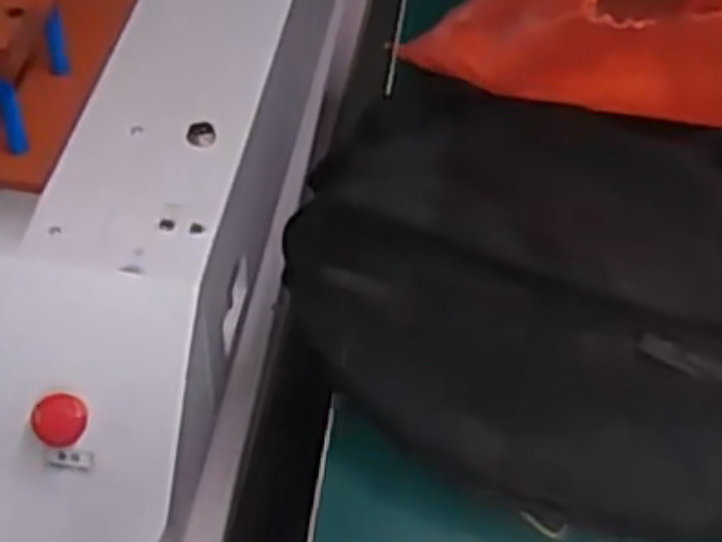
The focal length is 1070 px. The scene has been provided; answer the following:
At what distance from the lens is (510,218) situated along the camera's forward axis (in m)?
0.554

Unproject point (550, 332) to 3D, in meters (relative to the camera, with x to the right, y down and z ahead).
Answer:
(0.093, 0.030, 0.525)

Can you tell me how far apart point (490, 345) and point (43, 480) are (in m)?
0.266

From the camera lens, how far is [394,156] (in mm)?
595

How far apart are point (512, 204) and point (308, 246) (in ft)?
0.357

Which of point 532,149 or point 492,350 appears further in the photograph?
point 532,149

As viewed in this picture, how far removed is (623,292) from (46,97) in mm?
337

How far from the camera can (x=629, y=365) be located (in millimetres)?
511

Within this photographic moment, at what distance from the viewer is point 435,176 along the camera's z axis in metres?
0.568

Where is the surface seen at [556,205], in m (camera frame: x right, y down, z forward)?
(0.102, -0.034, 0.558)

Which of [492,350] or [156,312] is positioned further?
[156,312]

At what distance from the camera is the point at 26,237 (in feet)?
1.966

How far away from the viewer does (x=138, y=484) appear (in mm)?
599

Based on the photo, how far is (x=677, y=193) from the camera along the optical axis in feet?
1.842

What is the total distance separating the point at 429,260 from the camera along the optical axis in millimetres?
551

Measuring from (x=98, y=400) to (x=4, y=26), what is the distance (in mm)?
210

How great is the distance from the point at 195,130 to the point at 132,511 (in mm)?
229

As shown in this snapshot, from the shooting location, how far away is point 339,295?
556 mm

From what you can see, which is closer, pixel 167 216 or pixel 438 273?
pixel 438 273

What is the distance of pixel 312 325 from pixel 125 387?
0.120 meters

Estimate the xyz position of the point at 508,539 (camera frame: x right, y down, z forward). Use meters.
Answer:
(0.068, 0.123, 0.491)
